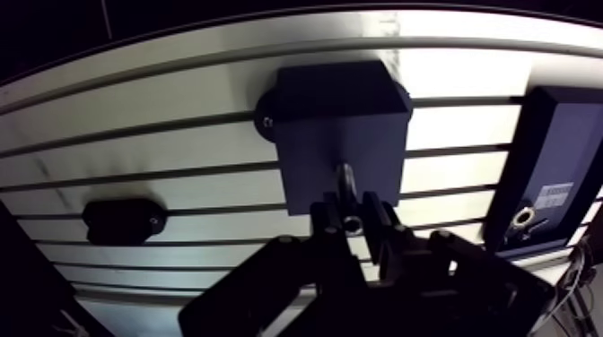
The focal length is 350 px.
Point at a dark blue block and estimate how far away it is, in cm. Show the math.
Pixel: (336, 116)
Opposite edges: (272, 143), (407, 127)
Span in pixels = √((407 − 272)² + (143 − 127)²) = 136 px
Physical span ≈ 7.6 cm
Depth = focal length × physical span ÷ span in pixels = 350 × 7.6 ÷ 136 = 19.6 cm
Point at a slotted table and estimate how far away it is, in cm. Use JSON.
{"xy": [179, 152], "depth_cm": 28.4}
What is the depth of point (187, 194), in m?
0.317
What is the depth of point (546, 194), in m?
0.302
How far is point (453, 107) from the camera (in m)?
0.251
